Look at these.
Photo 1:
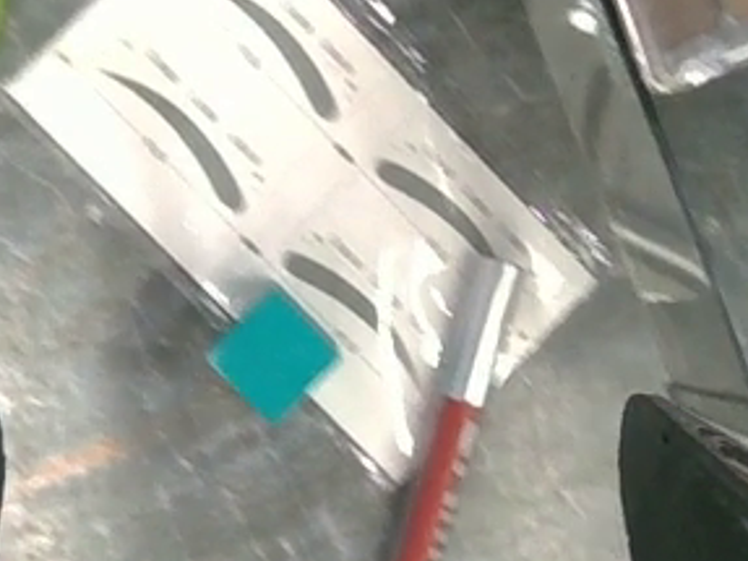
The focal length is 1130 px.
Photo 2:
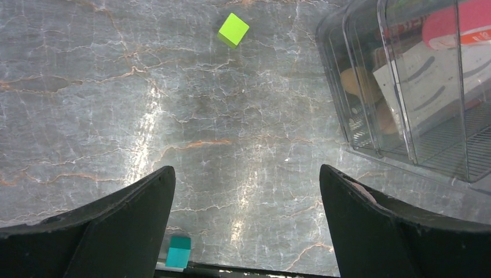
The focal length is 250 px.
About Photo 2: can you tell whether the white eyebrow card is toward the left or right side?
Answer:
right
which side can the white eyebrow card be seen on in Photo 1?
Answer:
left
